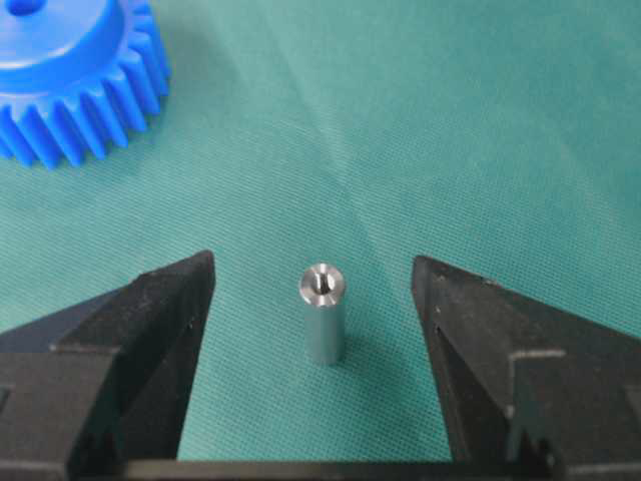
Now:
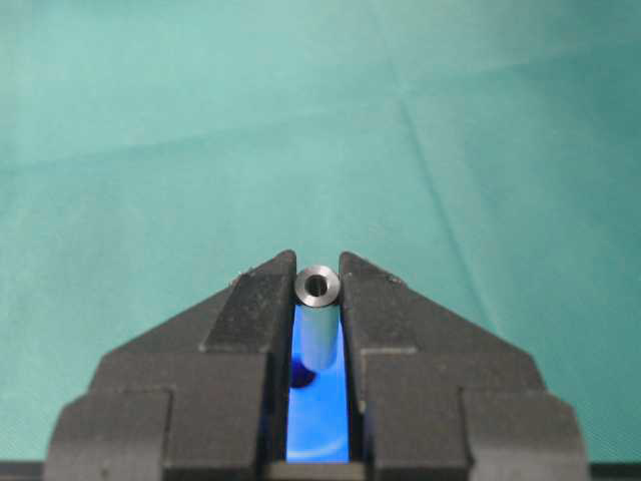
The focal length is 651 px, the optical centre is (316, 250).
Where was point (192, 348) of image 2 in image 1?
on the gripper
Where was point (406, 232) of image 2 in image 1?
out of view
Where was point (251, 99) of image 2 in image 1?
out of view
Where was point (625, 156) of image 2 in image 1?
out of view
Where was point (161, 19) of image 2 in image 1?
out of view
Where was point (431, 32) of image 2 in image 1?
out of view
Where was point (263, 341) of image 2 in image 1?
on the gripper
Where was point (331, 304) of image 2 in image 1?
moved
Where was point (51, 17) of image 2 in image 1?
out of view
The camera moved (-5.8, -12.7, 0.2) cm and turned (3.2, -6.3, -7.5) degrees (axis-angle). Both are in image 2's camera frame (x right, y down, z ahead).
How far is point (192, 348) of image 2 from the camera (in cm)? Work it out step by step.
Same point in image 1: it moves with the camera, so can't triangulate
Depth ≈ 9.7 cm
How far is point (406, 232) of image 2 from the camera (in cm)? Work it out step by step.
Same point in image 1: out of view, so can't triangulate
Depth ≈ 31.4 cm
